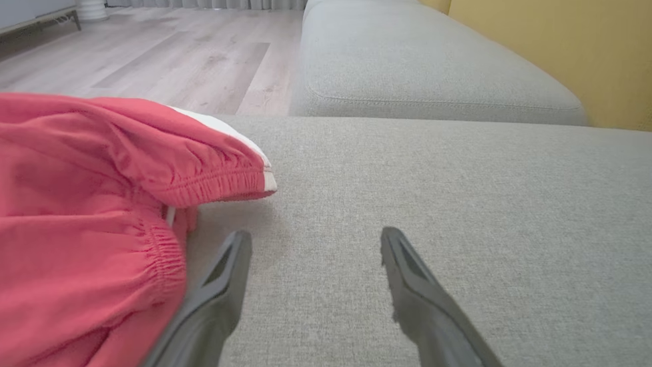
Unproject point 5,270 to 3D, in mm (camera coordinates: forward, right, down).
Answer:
(125, -135, 36)

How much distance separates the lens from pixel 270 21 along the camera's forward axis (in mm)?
2918

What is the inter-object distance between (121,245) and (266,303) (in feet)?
0.275

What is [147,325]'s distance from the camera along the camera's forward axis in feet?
0.503

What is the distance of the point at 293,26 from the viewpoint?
276.2cm

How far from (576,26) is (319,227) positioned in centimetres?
81.8

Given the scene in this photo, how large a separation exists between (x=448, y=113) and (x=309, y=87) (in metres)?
0.257

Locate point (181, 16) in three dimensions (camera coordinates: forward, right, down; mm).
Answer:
(3006, -1310, -1521)

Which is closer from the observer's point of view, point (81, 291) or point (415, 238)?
point (81, 291)

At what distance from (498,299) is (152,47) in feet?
7.924

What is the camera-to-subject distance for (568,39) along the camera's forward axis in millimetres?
744

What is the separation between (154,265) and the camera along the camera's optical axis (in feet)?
0.507

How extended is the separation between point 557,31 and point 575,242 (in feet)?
2.503

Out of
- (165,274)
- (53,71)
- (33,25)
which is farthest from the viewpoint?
(33,25)

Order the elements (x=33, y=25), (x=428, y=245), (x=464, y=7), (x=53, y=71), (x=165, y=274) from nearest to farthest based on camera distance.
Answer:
(x=165, y=274), (x=428, y=245), (x=464, y=7), (x=53, y=71), (x=33, y=25)

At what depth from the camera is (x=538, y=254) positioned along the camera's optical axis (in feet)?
0.731

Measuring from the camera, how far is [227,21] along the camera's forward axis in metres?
2.847

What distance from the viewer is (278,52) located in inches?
82.26

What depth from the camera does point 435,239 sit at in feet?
0.758

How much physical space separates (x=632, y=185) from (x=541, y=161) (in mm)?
78

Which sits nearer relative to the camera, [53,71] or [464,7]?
[464,7]

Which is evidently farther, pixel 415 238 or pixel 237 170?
pixel 415 238

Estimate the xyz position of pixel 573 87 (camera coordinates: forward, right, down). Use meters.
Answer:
(0.714, 0.528, -0.204)
